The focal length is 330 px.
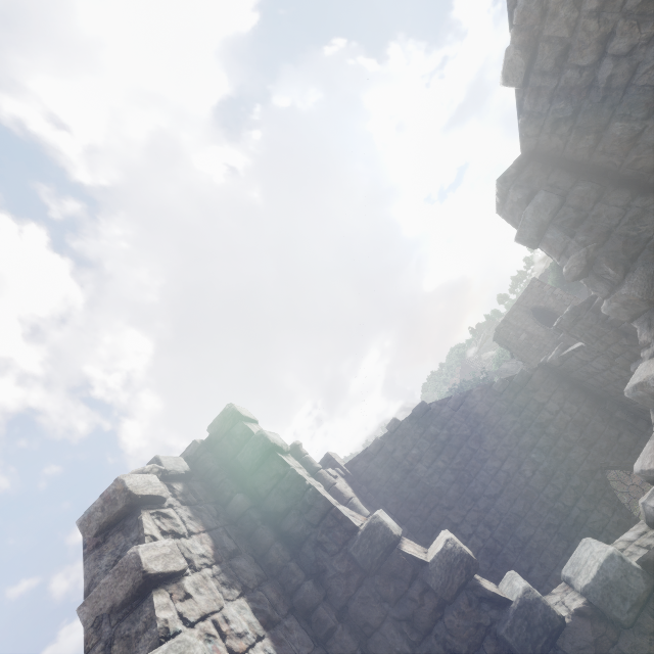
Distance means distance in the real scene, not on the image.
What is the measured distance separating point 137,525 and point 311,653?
2.62 m

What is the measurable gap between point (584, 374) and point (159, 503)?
1379 centimetres

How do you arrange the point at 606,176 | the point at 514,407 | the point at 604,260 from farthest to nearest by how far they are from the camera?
the point at 514,407
the point at 606,176
the point at 604,260

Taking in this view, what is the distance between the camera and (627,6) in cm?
420

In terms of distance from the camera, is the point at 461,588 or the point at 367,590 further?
the point at 367,590

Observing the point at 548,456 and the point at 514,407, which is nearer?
the point at 548,456

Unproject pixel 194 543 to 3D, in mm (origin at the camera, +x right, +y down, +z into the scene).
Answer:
(-1688, 2757, 4172)

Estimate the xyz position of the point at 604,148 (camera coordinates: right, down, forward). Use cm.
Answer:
(479, -308, 565)

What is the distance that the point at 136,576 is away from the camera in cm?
318

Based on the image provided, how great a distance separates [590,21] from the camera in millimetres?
4543

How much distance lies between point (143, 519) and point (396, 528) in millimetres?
3571

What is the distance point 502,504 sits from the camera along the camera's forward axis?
11945mm

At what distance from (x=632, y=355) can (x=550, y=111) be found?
6922mm

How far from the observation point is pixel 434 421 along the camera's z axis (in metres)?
13.7

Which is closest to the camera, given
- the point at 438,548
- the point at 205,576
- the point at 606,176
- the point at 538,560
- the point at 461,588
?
the point at 205,576

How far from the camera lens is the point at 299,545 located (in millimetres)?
5094

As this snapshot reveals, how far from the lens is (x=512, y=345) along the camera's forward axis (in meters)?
32.2

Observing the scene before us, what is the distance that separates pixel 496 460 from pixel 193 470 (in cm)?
1145

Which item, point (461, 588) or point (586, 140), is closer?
point (461, 588)

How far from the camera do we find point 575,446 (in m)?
12.0

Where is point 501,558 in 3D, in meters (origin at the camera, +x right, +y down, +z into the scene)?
(6.06, 8.06, 11.38)

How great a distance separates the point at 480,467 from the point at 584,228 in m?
9.99

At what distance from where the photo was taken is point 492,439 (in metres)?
12.9
